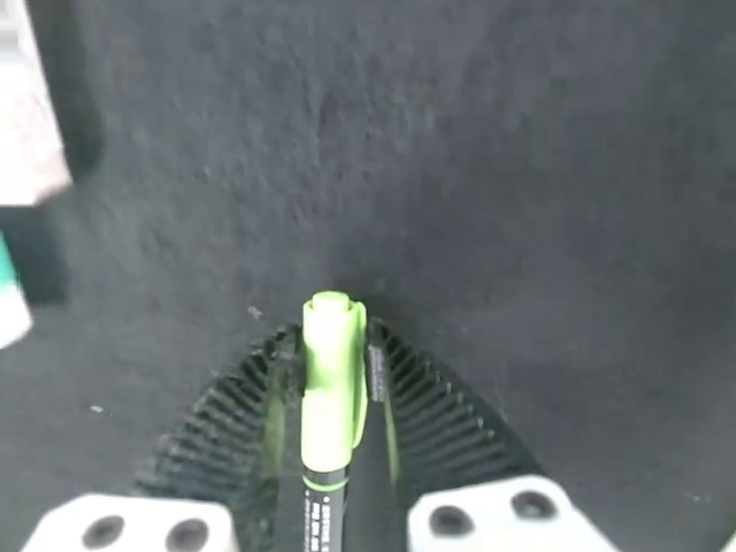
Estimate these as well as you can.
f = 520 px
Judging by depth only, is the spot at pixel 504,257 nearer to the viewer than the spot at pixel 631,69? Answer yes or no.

no

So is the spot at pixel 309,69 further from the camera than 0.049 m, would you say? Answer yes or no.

yes

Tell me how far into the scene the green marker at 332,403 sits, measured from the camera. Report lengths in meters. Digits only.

0.123

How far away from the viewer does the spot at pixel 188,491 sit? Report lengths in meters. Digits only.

0.082

